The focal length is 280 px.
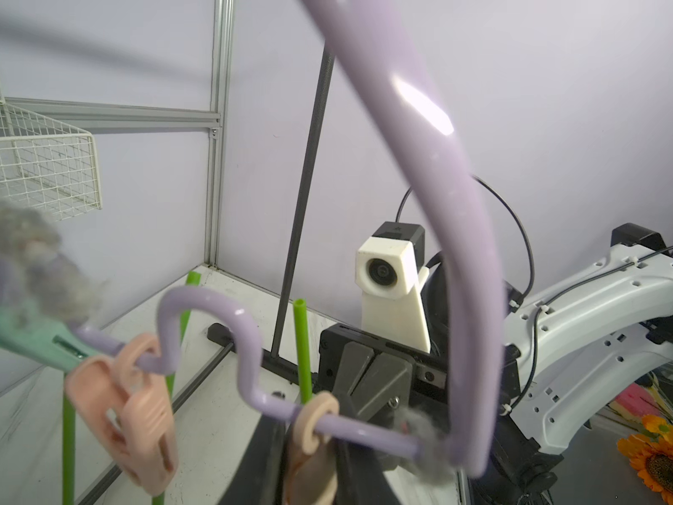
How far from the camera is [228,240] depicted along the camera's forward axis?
0.842 meters

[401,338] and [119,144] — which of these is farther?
[119,144]

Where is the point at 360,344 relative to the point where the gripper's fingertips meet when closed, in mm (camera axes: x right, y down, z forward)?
(25, 12, 110)

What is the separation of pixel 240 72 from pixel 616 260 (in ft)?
2.473

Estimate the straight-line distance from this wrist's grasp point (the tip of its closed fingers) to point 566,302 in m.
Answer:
0.340

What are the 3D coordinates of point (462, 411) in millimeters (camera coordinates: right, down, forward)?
(29, 34, 69)

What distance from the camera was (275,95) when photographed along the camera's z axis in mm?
661

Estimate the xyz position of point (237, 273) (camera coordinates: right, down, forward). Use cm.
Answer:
(-31.9, 6.2, 87.8)

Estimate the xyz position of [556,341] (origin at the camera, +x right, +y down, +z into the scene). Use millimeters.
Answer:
(224, 85, 313)

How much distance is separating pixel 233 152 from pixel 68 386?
0.748 meters

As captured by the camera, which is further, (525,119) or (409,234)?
(525,119)

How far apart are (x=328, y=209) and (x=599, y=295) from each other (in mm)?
521

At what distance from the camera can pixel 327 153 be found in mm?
676

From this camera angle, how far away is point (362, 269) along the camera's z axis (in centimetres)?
18.5

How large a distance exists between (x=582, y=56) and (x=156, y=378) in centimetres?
73.2

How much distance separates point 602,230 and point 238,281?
2.743ft

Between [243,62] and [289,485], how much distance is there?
0.785m

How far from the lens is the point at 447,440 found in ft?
0.238

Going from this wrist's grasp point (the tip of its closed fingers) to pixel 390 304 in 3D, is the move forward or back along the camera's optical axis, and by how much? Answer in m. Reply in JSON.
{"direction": "forward", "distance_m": 0.107}

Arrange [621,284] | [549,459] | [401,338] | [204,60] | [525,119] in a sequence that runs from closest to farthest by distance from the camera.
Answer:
[401,338]
[621,284]
[549,459]
[525,119]
[204,60]

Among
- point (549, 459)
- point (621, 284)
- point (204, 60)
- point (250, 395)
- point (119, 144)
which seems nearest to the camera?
point (250, 395)

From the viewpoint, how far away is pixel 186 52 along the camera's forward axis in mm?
566

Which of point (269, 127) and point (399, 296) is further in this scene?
point (269, 127)

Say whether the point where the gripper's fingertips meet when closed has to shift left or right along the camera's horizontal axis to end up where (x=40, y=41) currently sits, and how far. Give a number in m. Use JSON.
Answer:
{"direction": "left", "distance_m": 0.382}

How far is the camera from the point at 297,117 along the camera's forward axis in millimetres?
668

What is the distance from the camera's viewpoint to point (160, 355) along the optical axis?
0.262ft

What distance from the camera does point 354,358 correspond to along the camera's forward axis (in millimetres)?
196
